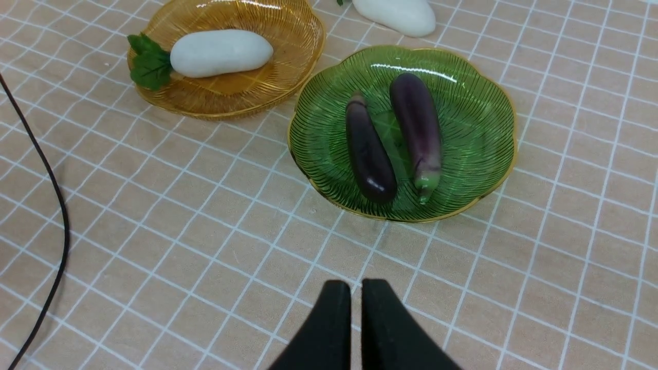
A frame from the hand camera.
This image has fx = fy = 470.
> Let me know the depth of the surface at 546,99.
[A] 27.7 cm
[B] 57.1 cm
B
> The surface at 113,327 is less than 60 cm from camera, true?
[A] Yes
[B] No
A
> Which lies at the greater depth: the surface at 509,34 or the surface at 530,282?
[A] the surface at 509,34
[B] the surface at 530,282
A
